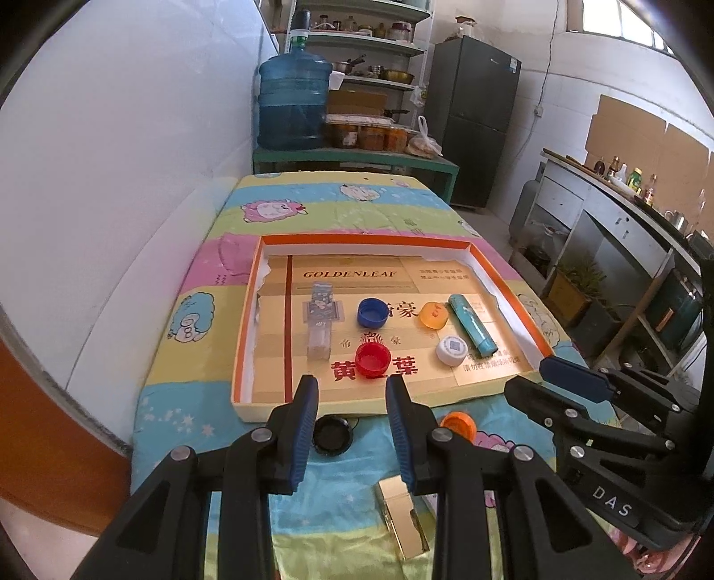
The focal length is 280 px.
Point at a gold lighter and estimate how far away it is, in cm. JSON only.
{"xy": [401, 517], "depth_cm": 13.5}
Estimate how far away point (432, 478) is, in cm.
6.3
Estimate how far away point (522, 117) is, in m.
1.484
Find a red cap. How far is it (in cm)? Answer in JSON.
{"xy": [372, 359], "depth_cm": 24.0}
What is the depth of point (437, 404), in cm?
20.7
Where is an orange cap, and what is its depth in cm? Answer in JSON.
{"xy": [460, 424], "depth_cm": 19.5}
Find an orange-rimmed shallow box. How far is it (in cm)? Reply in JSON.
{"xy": [248, 312], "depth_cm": 23.8}
